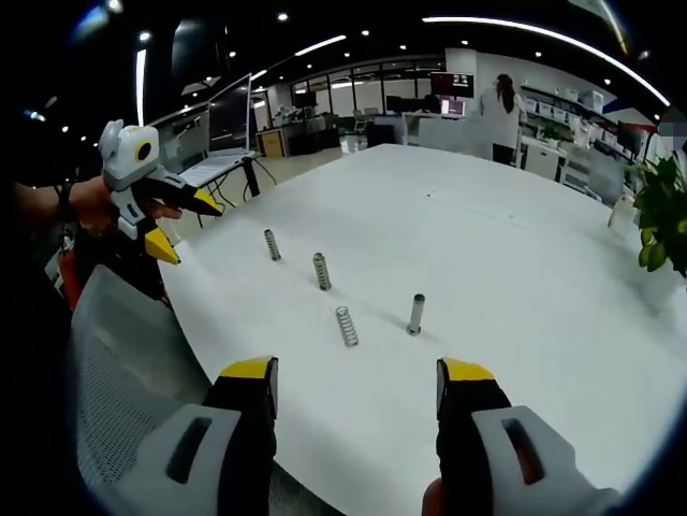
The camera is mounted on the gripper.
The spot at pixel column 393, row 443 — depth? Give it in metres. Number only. 0.157
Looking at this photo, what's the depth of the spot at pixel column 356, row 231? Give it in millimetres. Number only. 436
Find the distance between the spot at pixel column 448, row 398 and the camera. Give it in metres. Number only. 0.071
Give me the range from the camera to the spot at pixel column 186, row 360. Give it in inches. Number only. 10.1
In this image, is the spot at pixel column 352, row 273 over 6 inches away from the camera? yes
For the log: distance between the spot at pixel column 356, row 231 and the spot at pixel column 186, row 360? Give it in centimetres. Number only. 38.2
